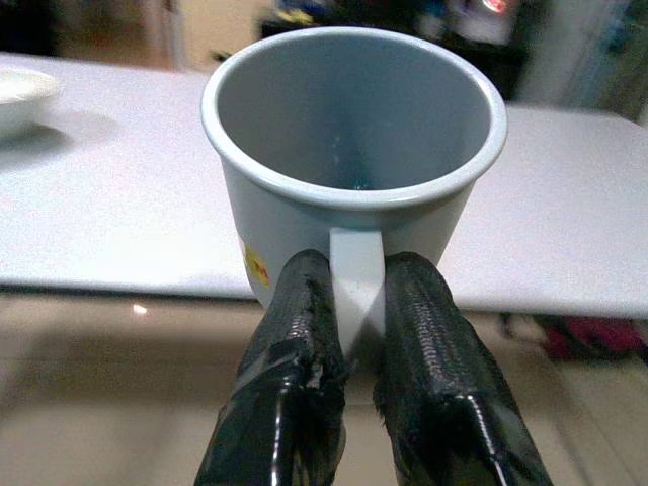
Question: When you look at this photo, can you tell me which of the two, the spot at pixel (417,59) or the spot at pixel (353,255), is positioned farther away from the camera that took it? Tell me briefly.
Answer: Probably the spot at pixel (417,59).

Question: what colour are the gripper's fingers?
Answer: shiny black

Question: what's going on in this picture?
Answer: a two-fingered black gripper is holding a pale mug by its handle near the edge of a white table.

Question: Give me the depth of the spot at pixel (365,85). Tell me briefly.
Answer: About 0.138 m from the camera.

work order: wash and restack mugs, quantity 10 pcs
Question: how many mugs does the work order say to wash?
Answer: it says to wash 10 pcs.

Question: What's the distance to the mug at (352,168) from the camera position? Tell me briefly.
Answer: Roughly 0.164 m.

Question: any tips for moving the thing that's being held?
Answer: keep it upright and grip firmly

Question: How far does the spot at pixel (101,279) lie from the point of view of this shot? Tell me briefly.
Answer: Somewhere near 0.296 m.

